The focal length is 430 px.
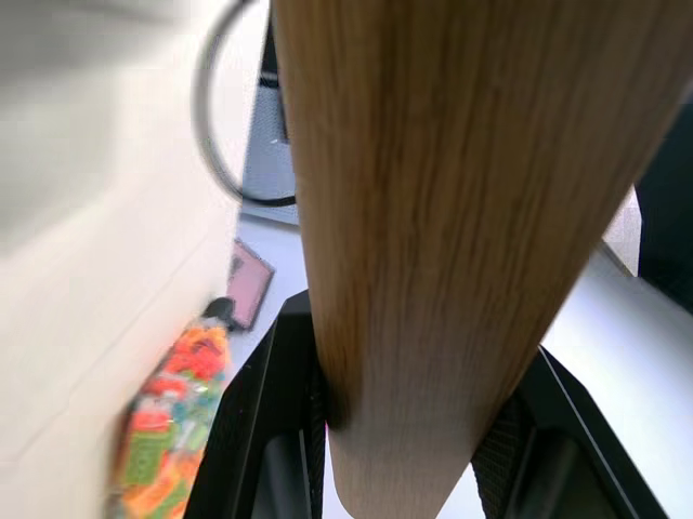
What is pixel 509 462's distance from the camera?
0.063m

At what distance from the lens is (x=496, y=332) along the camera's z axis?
2.14 inches

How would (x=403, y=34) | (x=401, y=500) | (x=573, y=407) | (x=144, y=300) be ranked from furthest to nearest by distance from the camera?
(x=144, y=300)
(x=401, y=500)
(x=573, y=407)
(x=403, y=34)

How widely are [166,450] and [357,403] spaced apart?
0.410 m

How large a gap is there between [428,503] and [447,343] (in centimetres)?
5.9

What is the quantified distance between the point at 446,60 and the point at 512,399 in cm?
5.0

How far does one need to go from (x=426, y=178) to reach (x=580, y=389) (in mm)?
45

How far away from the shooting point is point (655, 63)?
1.42 inches

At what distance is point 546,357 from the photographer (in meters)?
0.068

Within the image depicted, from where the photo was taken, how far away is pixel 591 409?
0.204ft

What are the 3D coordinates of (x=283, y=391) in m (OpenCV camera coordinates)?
(-0.008, 0.019, 0.061)

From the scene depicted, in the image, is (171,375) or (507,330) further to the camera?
(171,375)

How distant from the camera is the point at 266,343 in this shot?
69mm

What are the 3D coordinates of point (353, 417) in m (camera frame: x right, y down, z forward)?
(0.002, 0.025, 0.068)

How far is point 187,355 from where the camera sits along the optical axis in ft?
1.663

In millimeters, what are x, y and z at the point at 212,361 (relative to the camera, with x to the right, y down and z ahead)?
(-160, 128, 532)

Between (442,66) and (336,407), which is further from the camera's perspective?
(336,407)

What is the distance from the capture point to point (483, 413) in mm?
65

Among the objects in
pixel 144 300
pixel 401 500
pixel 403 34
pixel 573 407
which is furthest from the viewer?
pixel 144 300

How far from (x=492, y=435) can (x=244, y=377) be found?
4.1cm

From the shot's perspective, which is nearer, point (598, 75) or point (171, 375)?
point (598, 75)

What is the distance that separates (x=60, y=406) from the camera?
0.298m
